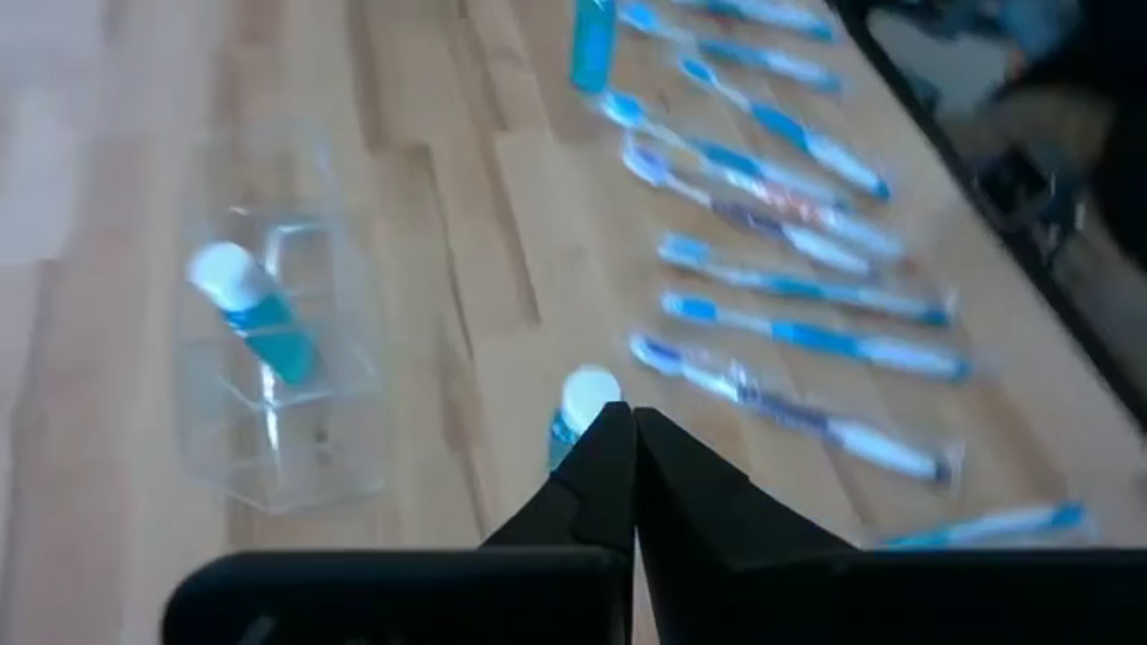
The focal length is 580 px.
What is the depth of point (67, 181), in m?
0.374
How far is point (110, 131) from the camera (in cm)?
39.6
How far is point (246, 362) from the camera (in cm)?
32.6
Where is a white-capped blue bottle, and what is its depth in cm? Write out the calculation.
Position in the image: (228, 275)
Opposite edges: (234, 331), (280, 291)
Apparent size = sqrt((280 - 234)^2 + (331 - 291)^2) = 61 px
Actual size: about 2.6 cm
Depth = focal length * actual size / apparent size = 580 * 2.6 / 61 = 24.7 cm
